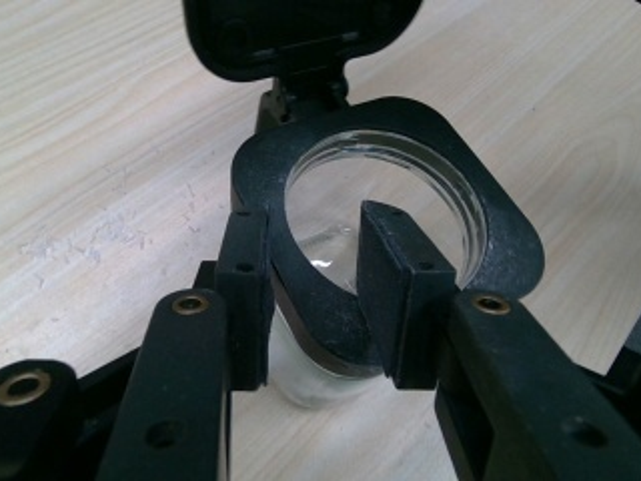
- deeper of the spot at pixel (345, 291) and the spot at pixel (607, 287): The spot at pixel (607, 287)
- estimated depth of the spot at pixel (77, 161): 203 millimetres
- range to the spot at pixel (303, 71): 133 millimetres
- depth to the spot at pixel (581, 335): 212 millimetres
- farther from camera (the spot at pixel (619, 189) vs the spot at pixel (351, 31)): The spot at pixel (619, 189)
